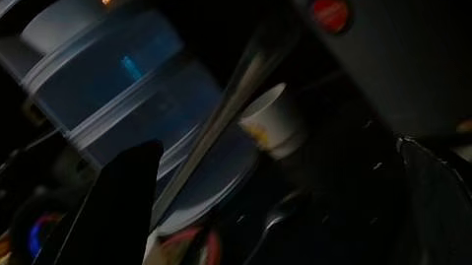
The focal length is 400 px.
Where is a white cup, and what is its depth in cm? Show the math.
Location: (269, 119)
Endpoints: (254, 138), (295, 111)
Apparent size = √((295 − 254)² + (138 − 111)²) = 49 px
Actual size ≈ 7.3 cm
Distance = focal length × actual size / apparent size = 400 × 7.3 / 49 = 59.6 cm
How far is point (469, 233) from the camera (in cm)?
7.5
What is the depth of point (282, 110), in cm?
56.7
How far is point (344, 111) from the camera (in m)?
0.575
